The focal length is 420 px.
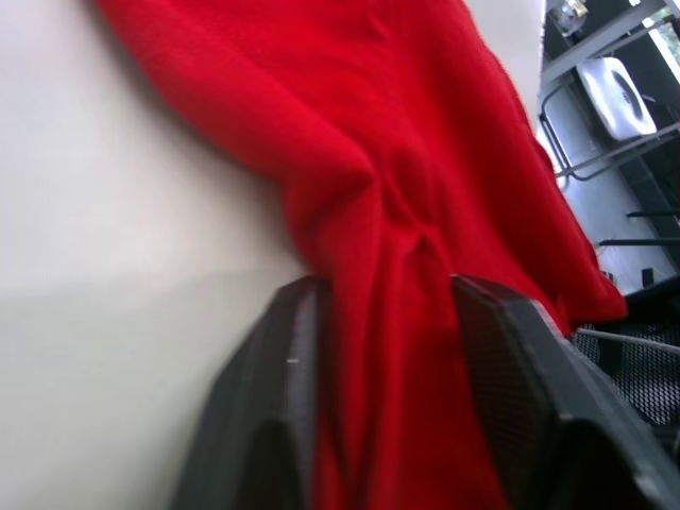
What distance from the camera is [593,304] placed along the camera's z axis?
13.3cm

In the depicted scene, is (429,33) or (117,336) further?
(429,33)

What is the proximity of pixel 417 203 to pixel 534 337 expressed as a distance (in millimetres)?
49

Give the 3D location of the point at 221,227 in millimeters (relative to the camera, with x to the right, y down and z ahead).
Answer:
(-26, -6, 91)

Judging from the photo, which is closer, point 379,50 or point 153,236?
point 153,236

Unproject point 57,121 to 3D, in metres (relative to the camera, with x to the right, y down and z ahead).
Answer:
(-0.055, -0.026, 0.080)

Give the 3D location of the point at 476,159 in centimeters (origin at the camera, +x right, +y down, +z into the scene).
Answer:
(4.3, -2.9, 13.0)

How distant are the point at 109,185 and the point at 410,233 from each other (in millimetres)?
67

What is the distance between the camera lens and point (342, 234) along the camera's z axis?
0.088 m

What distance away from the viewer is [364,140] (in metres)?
0.100

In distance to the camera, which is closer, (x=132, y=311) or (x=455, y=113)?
(x=132, y=311)

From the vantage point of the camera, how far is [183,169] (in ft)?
0.295

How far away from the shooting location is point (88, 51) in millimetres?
88

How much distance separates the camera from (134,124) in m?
0.089

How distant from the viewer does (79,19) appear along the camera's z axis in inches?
3.49

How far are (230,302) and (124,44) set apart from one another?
2.26 inches

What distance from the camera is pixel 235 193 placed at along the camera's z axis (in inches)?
3.46

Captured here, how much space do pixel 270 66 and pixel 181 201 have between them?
3.8 centimetres

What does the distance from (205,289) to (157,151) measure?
0.032 meters

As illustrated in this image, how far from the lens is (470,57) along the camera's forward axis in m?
0.130
